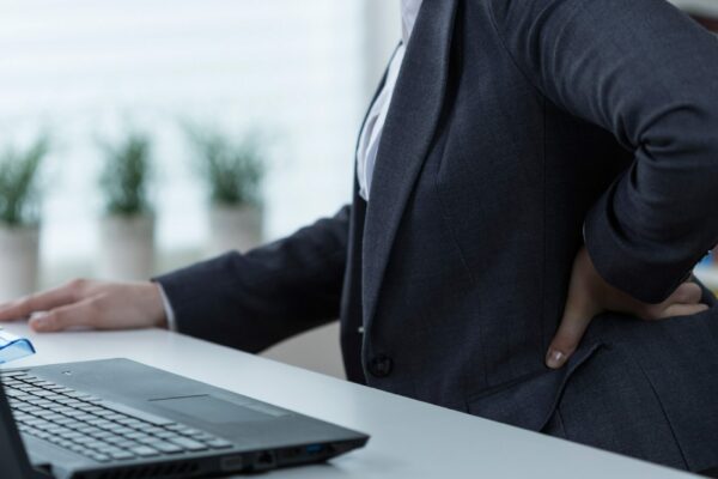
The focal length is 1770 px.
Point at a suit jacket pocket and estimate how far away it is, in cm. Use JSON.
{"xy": [530, 394], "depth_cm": 163.6}
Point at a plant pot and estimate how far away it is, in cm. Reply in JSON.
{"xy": [127, 248], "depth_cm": 281.0}
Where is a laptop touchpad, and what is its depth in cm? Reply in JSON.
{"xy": [213, 410], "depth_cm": 140.2}
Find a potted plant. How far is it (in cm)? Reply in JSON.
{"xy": [127, 211], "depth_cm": 284.7}
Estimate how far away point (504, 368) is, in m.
1.666
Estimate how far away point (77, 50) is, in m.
2.924
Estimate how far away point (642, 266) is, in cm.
157.5
